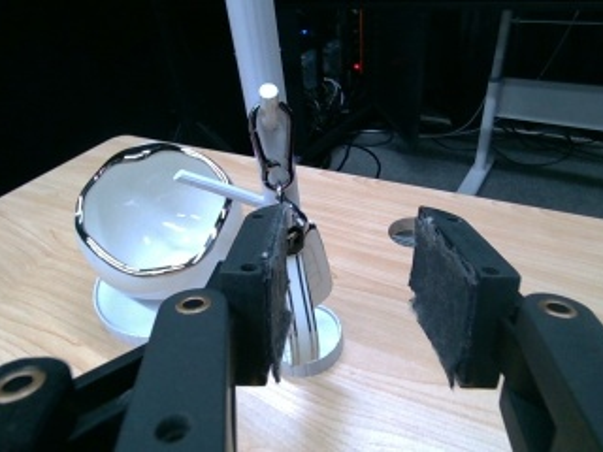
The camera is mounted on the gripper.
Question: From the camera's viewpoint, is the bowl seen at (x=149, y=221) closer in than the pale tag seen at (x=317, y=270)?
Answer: no

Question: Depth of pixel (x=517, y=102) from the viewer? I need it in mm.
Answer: That's 1433 millimetres.

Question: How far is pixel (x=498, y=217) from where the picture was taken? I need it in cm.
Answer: The camera is 41.7 centimetres from pixel (x=498, y=217).

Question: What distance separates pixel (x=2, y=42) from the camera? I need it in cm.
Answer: 105.5 centimetres, roughly.

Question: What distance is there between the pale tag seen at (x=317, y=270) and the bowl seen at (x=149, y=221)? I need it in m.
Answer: 0.211 metres or so.

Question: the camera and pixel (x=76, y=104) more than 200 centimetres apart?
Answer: no

